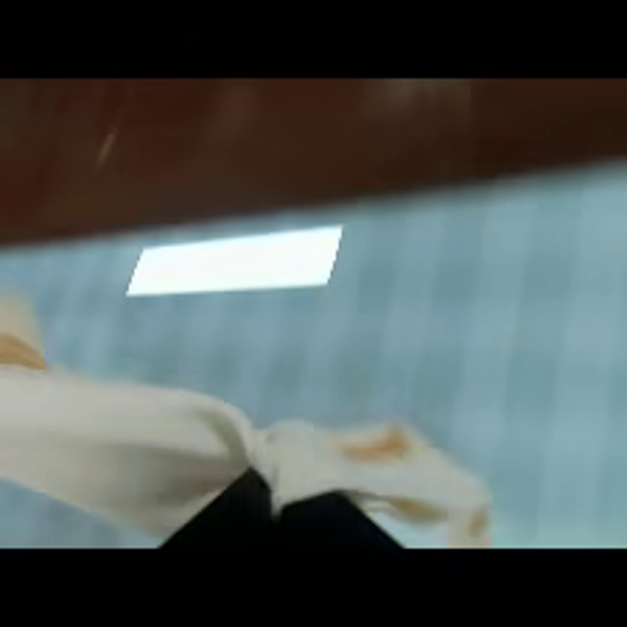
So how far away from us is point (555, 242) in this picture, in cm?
Somewhere near 54.3cm.
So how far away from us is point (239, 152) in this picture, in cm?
Somewhere near 79.3cm.
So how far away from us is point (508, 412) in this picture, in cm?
Somewhere near 52.1cm.
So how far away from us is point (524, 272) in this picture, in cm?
Somewhere near 55.0cm.
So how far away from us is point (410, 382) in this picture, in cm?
Somewhere near 56.9cm.
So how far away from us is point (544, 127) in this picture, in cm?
Somewhere near 59.1cm.
